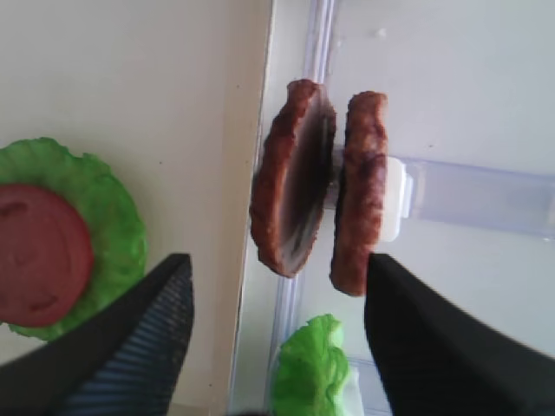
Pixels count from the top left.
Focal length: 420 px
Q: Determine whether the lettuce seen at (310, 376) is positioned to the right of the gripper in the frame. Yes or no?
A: yes
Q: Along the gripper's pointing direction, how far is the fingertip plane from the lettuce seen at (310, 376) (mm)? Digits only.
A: 89
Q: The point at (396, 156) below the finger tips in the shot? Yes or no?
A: no
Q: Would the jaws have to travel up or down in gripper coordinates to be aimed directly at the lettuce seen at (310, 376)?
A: down
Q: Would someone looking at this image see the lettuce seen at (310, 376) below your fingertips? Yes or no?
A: yes
